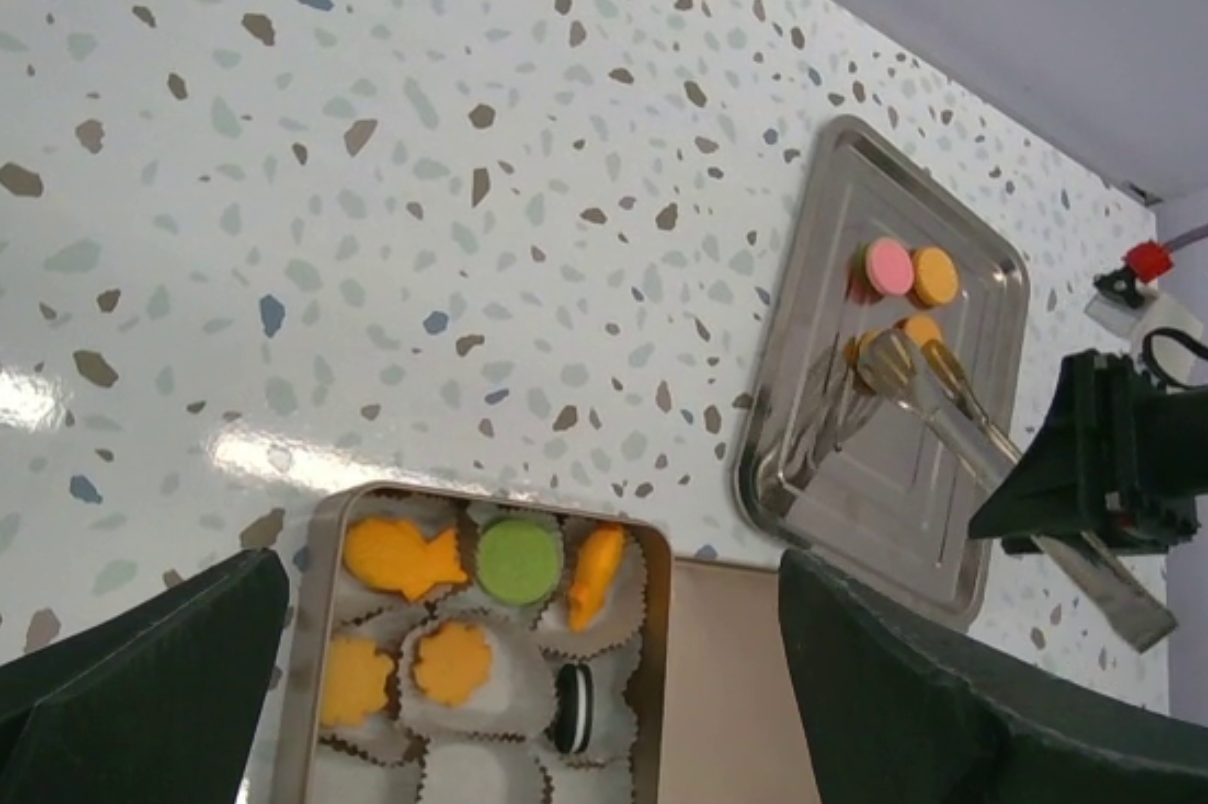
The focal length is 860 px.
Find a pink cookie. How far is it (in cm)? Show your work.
Location: (891, 274)
Endpoints: (889, 237), (889, 294)
Apparent size = 294 - 237 = 57 px
Real size ~ 4.6 cm
Depth = focal length * real size / apparent size = 860 * 4.6 / 57 = 69.4 cm
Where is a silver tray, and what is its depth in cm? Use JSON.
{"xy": [847, 476], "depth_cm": 61.8}
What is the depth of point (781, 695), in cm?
55.6
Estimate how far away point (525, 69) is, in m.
0.53
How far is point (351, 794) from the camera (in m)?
0.40
